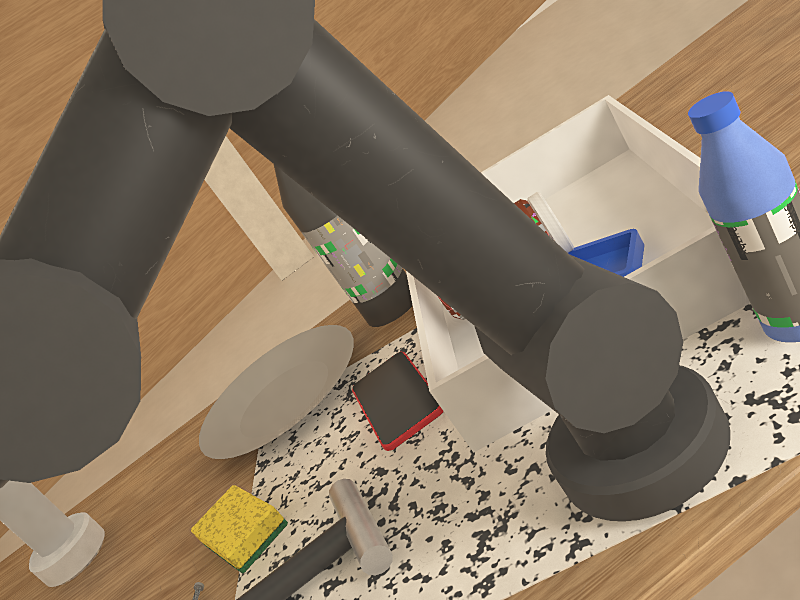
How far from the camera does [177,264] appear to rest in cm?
387.2

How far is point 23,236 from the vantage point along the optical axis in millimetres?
376

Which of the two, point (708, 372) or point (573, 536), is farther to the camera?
point (708, 372)

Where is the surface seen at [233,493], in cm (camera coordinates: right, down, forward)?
(-16.8, 19.5, 82.6)

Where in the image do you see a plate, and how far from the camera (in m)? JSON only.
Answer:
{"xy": [276, 391], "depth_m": 1.014}

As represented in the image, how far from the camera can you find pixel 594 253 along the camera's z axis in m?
0.841

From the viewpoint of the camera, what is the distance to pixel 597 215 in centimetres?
91.8

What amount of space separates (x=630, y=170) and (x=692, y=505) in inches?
20.45

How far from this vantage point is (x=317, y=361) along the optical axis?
3.338 ft

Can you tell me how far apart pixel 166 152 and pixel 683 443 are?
368mm

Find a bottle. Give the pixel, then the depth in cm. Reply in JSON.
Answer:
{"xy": [752, 211], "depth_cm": 54.8}

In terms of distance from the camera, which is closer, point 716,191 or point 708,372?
point 716,191

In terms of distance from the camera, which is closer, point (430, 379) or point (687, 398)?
point (687, 398)

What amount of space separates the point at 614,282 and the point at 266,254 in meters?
3.512

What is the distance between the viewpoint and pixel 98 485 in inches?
127.40

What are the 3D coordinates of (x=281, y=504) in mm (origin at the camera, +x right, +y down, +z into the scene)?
(-117, 202, 811)

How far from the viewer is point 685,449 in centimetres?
52.8

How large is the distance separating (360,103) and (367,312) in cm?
58.9

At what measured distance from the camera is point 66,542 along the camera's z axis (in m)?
0.931
